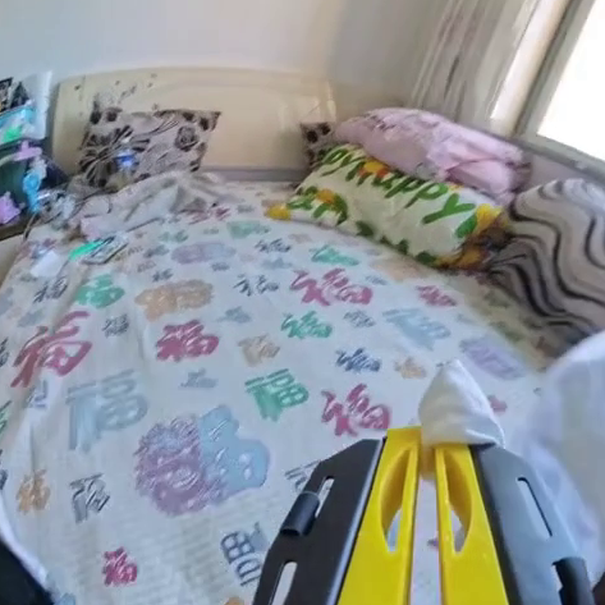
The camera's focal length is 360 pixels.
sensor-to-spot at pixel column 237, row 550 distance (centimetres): 37.4
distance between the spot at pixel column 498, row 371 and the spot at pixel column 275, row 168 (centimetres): 177.4
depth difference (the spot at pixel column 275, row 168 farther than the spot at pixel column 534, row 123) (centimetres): 54.6
